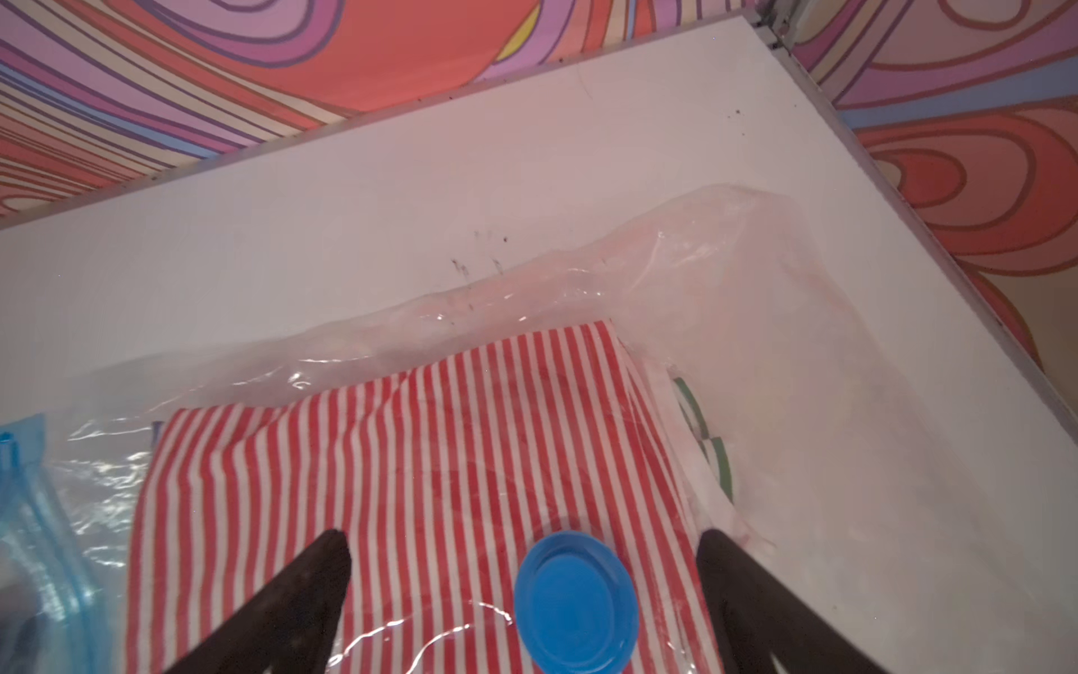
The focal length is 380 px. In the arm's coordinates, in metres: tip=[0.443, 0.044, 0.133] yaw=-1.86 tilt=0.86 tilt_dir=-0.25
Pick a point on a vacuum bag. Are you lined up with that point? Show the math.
Vacuum bag: at (758, 291)
Where the gripper would land if lowered vertically: (534, 529)
Error right in the image ≈ 0.154 m
Error up in the image ≈ 0.137 m
Image right, in the arm's axes = (cos(yaw), sin(yaw)) = (cos(-1.86), sin(-1.86)) = (-0.285, -0.958)
Image up, in the arm's axes = (-sin(yaw), cos(yaw)) = (0.958, -0.285)
Move = error right * image right + error up * image up = 0.154 * (-0.285, -0.958) + 0.137 * (0.958, -0.285) = (0.087, -0.187) m
Goal = tip + move = (0.443, 0.044) + (0.087, -0.187) = (0.530, -0.143) m
Distance to move = sqrt(0.087^2 + (-0.187)^2) = 0.206 m
Lined up (within 0.02 m)? 0.206 >= 0.02, so no
